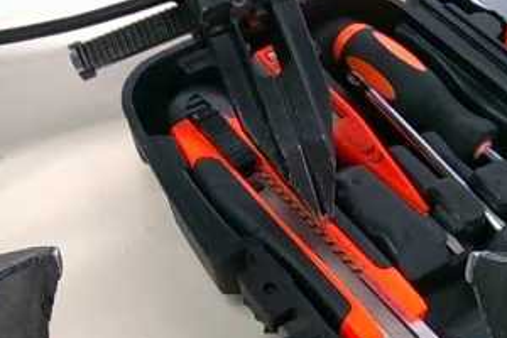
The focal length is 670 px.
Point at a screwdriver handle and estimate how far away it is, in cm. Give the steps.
Location: (382, 59)
Endpoints: (392, 106), (425, 65)
Apparent size = √((425 - 392)² + (106 - 65)²) = 53 px
True size ≈ 2.2 cm
Depth = focal length · true size / apparent size = 670 · 2.2 / 53 = 27.8 cm
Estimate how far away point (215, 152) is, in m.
0.256
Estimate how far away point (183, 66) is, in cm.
28.1
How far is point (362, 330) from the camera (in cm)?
20.8
